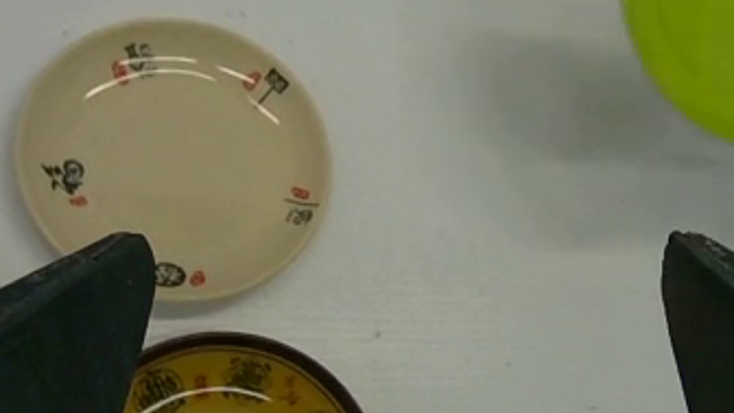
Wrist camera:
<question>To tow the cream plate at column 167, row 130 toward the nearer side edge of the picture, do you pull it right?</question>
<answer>No.</answer>
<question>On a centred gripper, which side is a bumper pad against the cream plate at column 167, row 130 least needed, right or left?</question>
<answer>Right.</answer>
